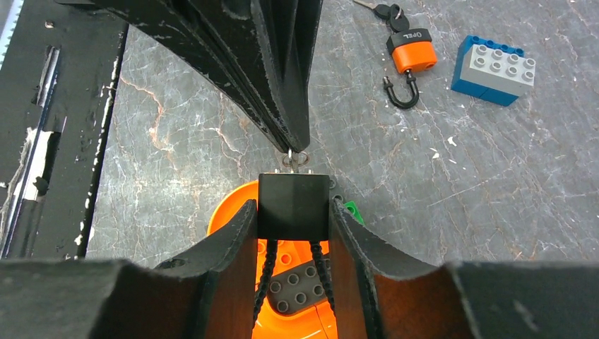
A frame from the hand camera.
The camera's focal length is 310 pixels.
(1) how wide the small lock at x=410, y=49 is in cm? Number only.
Solution: 4.5
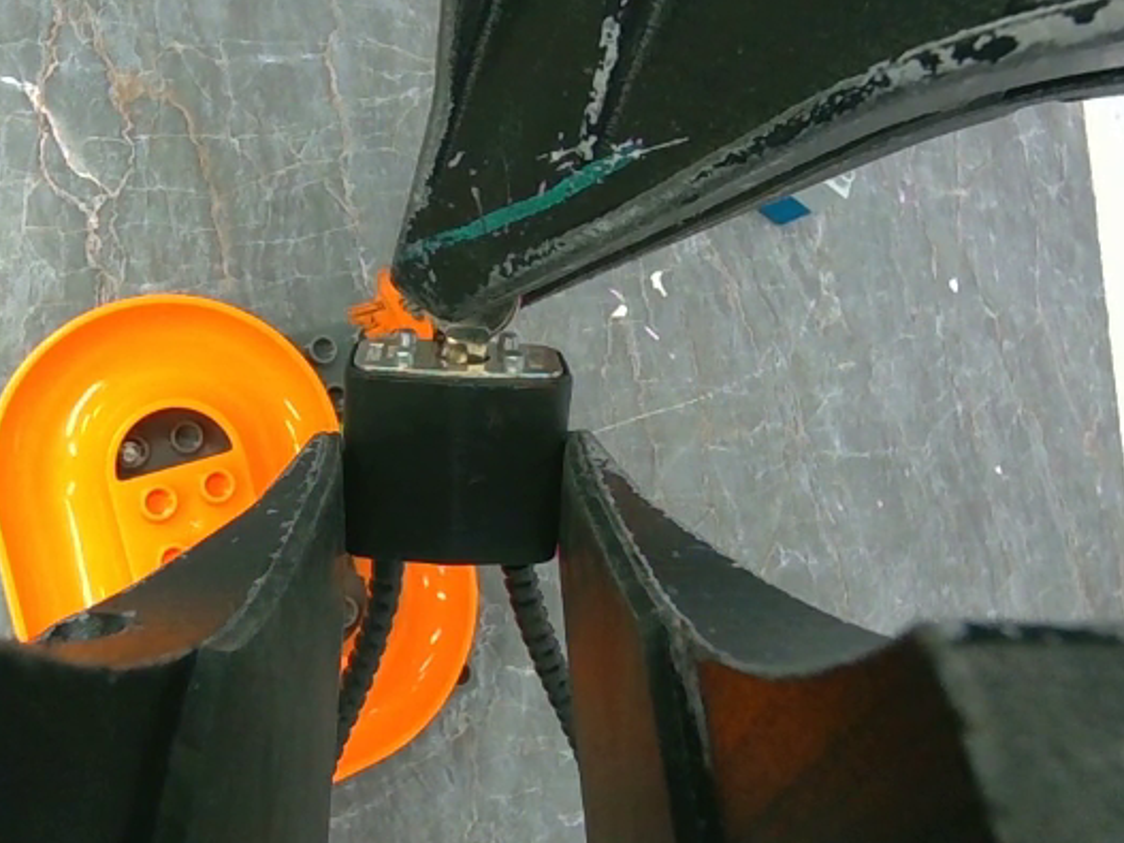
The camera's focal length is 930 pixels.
(2) how wide the black lock at x=455, y=410 is in cm? Number only.
Solution: 3.2
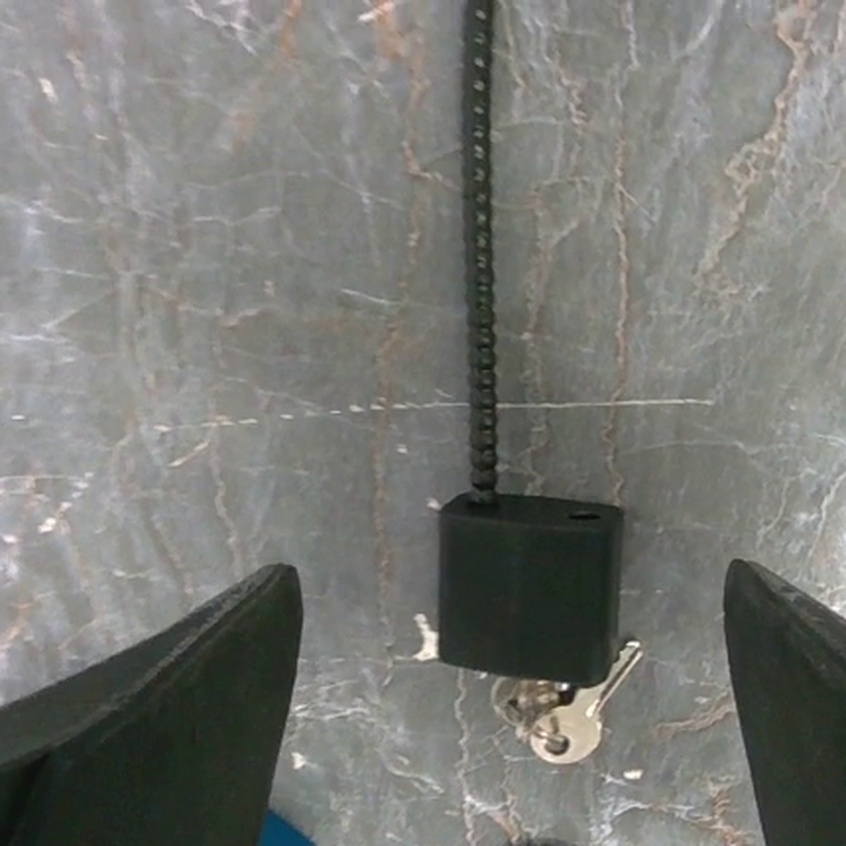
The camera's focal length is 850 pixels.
(3) how wide the small black lock at x=528, y=549 is in cm? Number only.
Solution: 3.3
